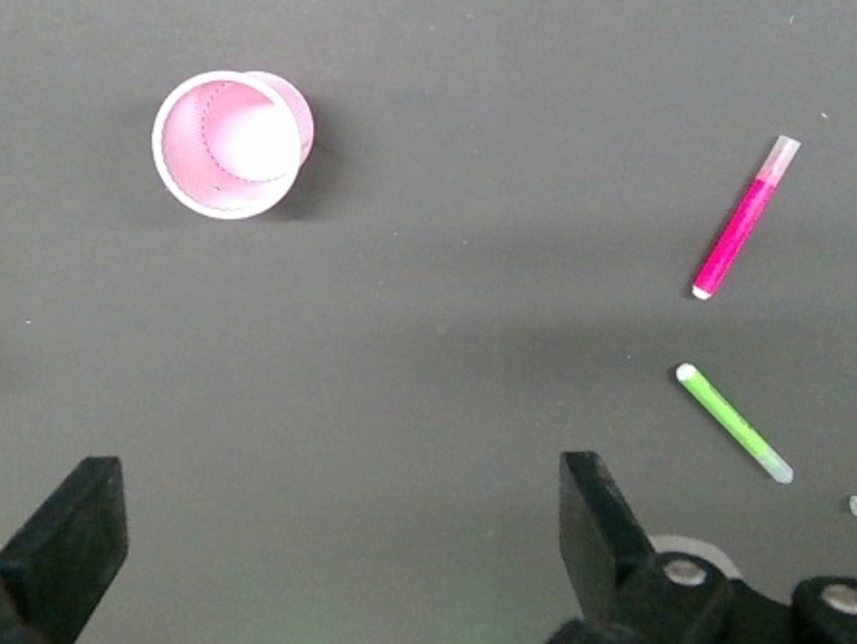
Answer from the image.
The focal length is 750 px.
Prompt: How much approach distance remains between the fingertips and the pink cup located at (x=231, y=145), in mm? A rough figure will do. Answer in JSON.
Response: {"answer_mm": 390}

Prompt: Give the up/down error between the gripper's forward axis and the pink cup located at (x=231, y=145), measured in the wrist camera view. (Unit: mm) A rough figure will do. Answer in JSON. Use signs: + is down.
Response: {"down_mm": -84}

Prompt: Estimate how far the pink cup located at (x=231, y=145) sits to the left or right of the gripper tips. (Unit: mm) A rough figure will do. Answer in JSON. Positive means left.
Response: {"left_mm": 108}

